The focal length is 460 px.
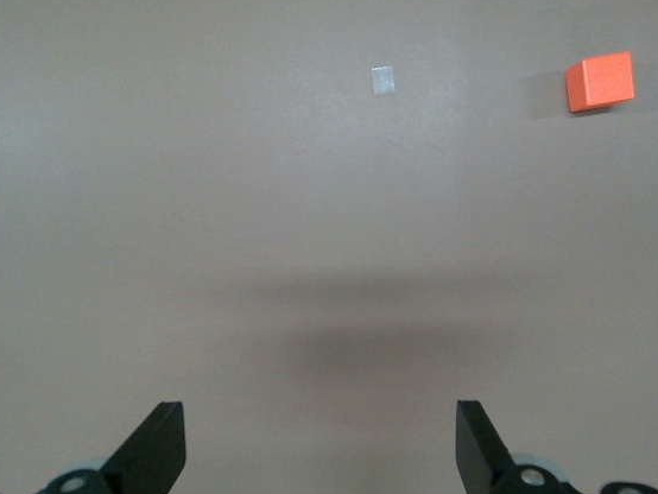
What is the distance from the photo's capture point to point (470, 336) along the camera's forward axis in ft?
1.854

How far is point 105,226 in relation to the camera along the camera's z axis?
1.974 feet

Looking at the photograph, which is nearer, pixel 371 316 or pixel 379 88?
pixel 379 88

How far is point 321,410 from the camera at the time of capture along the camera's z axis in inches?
23.71

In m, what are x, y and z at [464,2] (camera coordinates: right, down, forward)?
(0.156, -0.280, 0.511)

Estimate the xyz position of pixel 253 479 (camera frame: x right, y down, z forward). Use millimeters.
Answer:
(-101, 312, 628)

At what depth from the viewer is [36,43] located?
1.897ft

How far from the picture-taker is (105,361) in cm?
62.9

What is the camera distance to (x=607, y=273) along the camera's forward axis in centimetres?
53.4

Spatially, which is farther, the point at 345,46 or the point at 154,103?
the point at 154,103

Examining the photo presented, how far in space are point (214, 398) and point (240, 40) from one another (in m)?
0.454

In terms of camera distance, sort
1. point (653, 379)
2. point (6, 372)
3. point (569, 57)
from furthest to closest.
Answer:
point (6, 372), point (653, 379), point (569, 57)

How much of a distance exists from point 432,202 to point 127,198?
15.07 inches

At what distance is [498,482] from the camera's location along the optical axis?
109 mm

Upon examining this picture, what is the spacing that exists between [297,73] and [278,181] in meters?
0.130

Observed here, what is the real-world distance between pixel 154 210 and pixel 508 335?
46.9 centimetres

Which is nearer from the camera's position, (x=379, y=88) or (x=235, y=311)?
(x=379, y=88)

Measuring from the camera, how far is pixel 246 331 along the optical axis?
59.9cm

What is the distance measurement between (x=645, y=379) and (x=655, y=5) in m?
0.437

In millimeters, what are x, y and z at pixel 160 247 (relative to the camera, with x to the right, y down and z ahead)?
(-214, 0, 596)

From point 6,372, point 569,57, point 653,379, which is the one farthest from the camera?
point 6,372

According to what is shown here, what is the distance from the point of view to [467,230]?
0.547 metres

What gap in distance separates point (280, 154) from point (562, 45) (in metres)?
0.350
